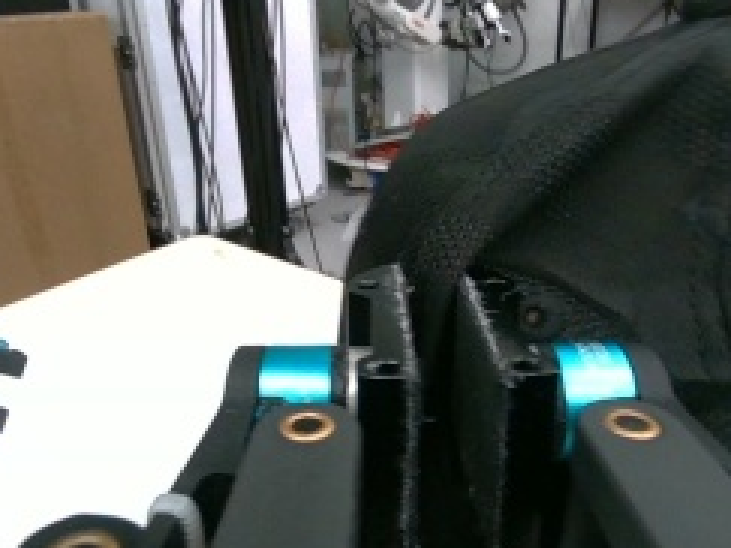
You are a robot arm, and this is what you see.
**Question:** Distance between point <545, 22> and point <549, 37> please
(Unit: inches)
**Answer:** 3.0 in.

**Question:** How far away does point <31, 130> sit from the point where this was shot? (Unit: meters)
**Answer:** 1.958 m.

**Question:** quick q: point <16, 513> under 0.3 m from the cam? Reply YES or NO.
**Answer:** NO.

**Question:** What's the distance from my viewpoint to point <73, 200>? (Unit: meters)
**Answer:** 2.105 m.

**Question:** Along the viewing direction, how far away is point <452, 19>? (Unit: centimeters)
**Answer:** 322.3 cm.

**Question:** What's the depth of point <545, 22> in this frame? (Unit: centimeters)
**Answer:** 336.7 cm.

